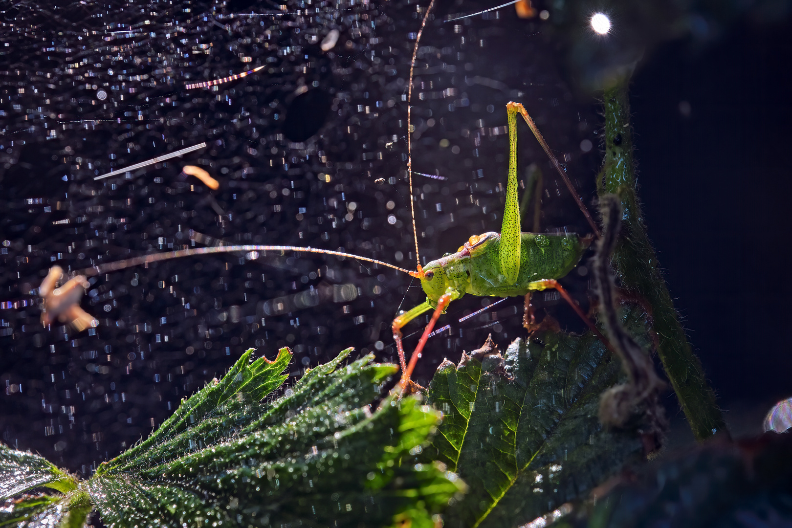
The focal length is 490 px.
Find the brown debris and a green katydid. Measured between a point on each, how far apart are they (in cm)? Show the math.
Brown debris: pixel (65, 301), depth: about 4.1 cm
Green katydid: pixel (496, 259), depth: about 4.3 cm
Offset across the image: about 3.7 cm
Depth offset = 4.3 - 4.1 = 0.2 cm
Straight-line distance = sqrt(offset across the image^2 + depth offset^2) = sqrt(3.7^2 + 0.2^2) = 3.7 cm
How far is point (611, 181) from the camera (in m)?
0.03
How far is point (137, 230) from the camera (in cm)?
4.1
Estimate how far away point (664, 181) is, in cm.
4.4
